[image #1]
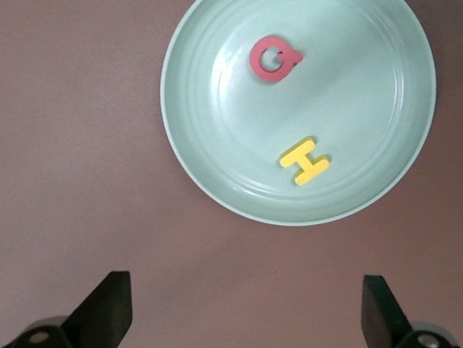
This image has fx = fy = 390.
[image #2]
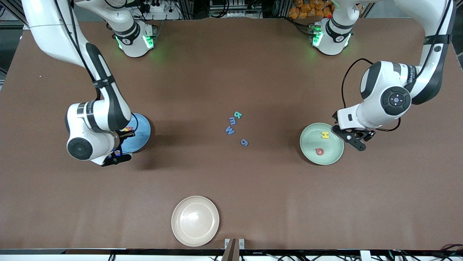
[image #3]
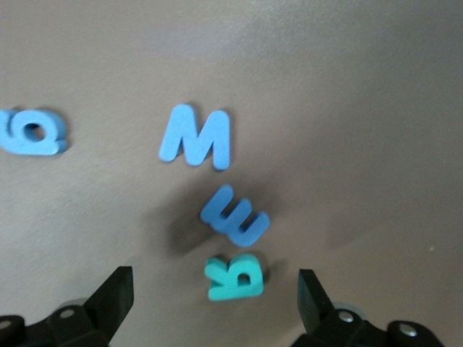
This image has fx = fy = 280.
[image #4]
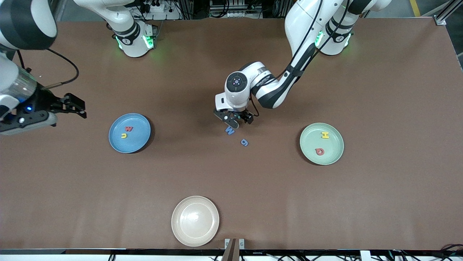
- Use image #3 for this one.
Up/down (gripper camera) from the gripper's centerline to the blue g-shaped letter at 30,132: up
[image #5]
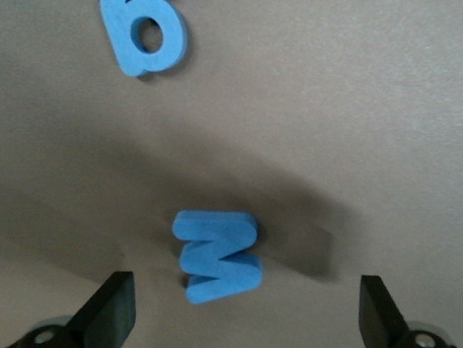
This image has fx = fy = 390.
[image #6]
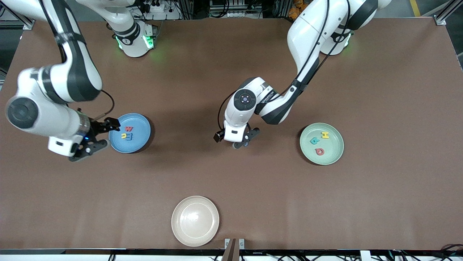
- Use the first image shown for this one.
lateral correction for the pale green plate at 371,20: right
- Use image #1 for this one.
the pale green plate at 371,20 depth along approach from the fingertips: 132 mm
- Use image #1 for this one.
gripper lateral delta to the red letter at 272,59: right 10 mm
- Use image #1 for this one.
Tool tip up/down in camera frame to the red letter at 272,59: up
